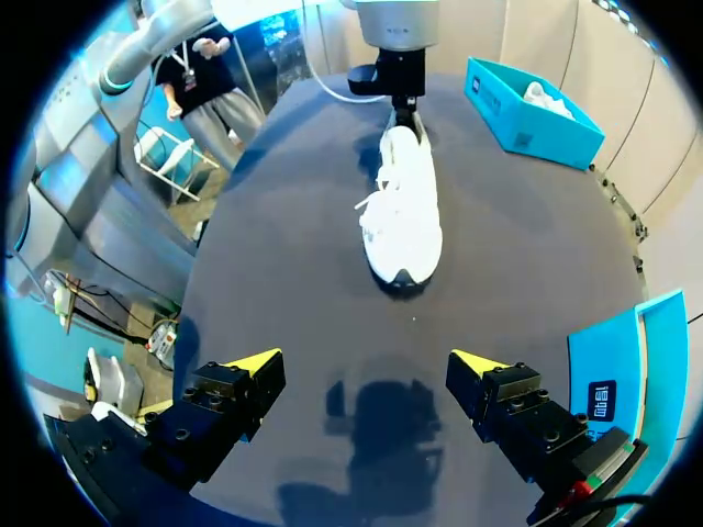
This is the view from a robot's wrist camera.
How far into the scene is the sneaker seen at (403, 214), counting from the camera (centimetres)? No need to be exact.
Estimated at 26 cm.
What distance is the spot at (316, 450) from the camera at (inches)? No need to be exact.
9 in, roughly.
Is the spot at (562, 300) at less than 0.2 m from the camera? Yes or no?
No
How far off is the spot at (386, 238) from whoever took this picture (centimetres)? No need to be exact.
That's 26 cm.
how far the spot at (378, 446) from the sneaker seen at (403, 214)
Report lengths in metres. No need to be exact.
Roughly 0.28 m in a straight line.
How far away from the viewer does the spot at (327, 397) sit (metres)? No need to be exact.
Roughly 0.25 m from the viewpoint.
